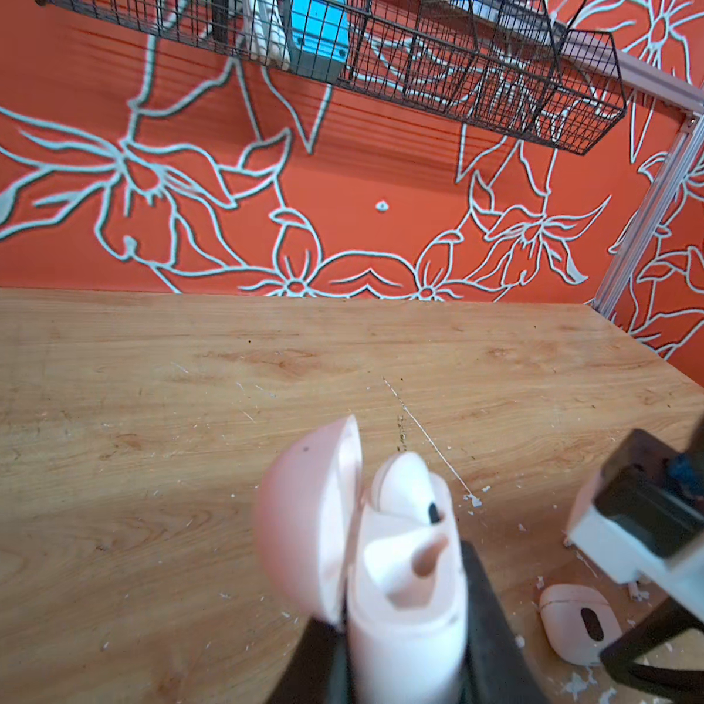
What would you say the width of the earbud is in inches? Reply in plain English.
I'd put it at 0.5 inches.
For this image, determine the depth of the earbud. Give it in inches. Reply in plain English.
Roughly 3.2 inches.
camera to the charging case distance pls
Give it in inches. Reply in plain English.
Close to 2.8 inches.
